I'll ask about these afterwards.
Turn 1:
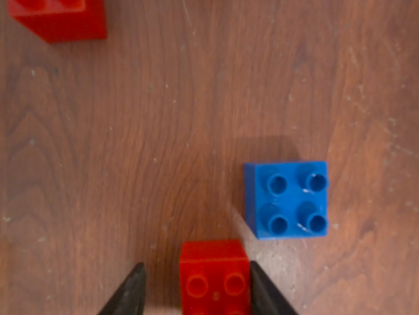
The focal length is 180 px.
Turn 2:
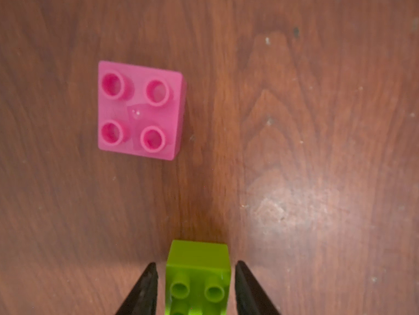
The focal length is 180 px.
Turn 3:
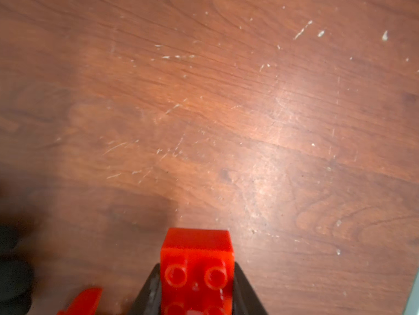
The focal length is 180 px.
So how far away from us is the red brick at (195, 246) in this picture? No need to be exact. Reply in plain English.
The photo places the red brick at (195, 246) at a depth of 8 cm.
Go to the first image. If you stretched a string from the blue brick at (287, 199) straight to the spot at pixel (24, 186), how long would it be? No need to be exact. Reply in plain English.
The Euclidean distance from the blue brick at (287, 199) to the spot at pixel (24, 186) measures 14 cm.
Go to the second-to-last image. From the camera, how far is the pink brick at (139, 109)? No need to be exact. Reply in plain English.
The pink brick at (139, 109) sits 7 cm from the camera.
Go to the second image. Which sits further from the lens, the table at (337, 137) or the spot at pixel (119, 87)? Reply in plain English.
Seen from the camera, of the spot at pixel (119, 87) and the table at (337, 137) the further one is the table at (337, 137).
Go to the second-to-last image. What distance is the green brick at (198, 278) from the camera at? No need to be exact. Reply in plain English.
The distance between the camera and the green brick at (198, 278) comes out to 8 cm.
